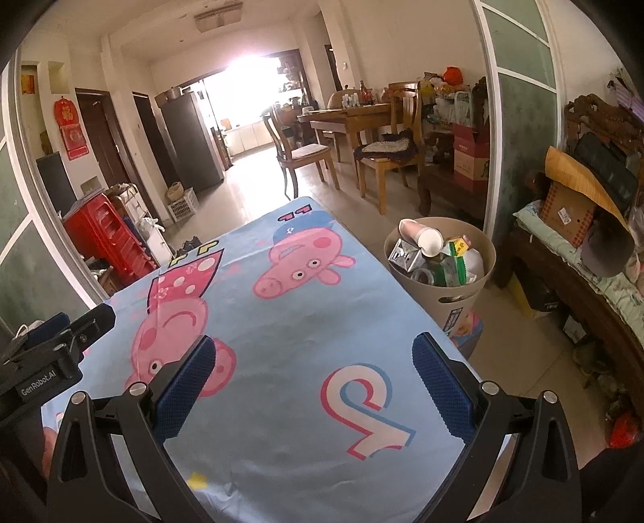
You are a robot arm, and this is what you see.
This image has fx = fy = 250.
What's the camera depth reading for the silver carton @ 404,255? Use m. Tell me briefly.
Answer:
0.42 metres, roughly.
Point 439,193 and the dining table @ 346,117: which one is nearer to the camera? Tell me briefly.
Answer:
Point 439,193, I think.
depth check: point 378,354 vs the beige trash bin @ 455,295, which is farther
Tell me briefly.
Answer:
The beige trash bin @ 455,295 lies farther out.
How far away does the pink paper cup @ 422,239 sit from the point where this was shot? Use m. Tell me briefly.
Answer:
0.41 metres, roughly.
What depth would a depth sensor at the camera report for point 222,141? Use m. Tell me briefly.
Answer:
Estimated at 4.45 metres.
Work out how much farther point 361,78 lies from the camera than point 452,313 does. Use m. Tell me briefly.
Answer:
2.10 metres farther.
Distance of point 349,117 from the lens? Use m. Tell me briefly.
Answer:
Depth: 1.81 metres.
Quick one: depth of point 414,180? Use m. Tell me briefly.
Answer:
About 2.15 metres from the camera.
